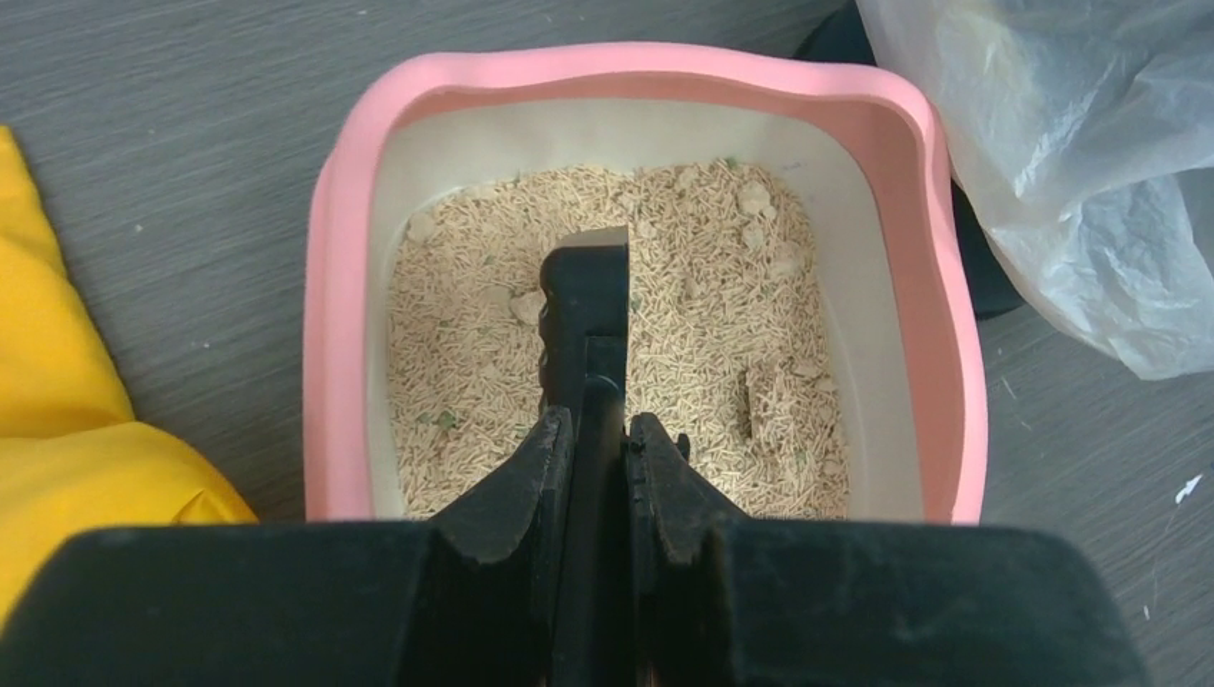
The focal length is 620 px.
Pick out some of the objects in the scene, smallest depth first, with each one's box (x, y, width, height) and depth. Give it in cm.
- white plastic bag: [859, 0, 355, 379]; 20.0 cm
- yellow cloth: [0, 126, 255, 501]; 20.3 cm
- pink litter box: [304, 43, 682, 481]; 29.6 cm

